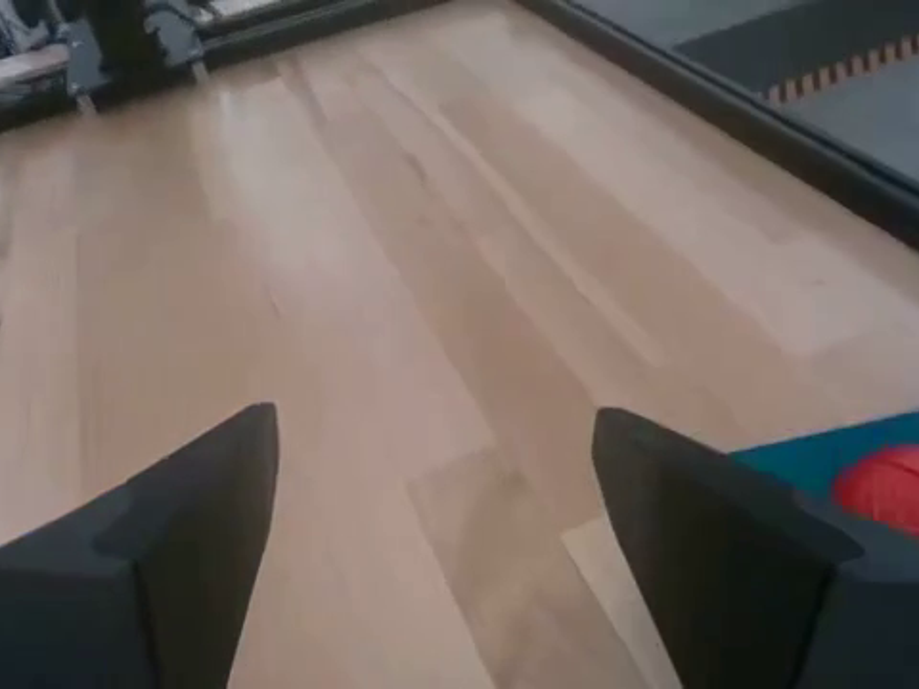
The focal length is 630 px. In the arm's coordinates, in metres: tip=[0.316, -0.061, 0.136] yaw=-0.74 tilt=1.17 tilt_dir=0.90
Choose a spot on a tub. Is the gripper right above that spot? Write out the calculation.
Tub: pixel (843, 456)
Going straight down, the gripper lands: below the image
Error right in the image ≈ 0.119 m
Error up in the image ≈ 0.046 m
Image right, in the arm's axes = (cos(yaw), sin(yaw)) = (cos(-0.74), sin(-0.74)) = (0.738, -0.674)
Image up, in the arm's axes = (-sin(yaw), cos(yaw)) = (0.674, 0.738)
Move = error right × image right + error up × image up = 0.119 × (0.738, -0.674) + 0.046 × (0.674, 0.738) = (0.119, -0.046) m
Goal = tip + move = (0.316, -0.061) + (0.119, -0.046) = (0.435, -0.107) m
Length of the move = √(0.119² + (-0.046)²) = 0.128 m
Lined up (within 0.02 m)? 0.128 ≥ 0.02, so no
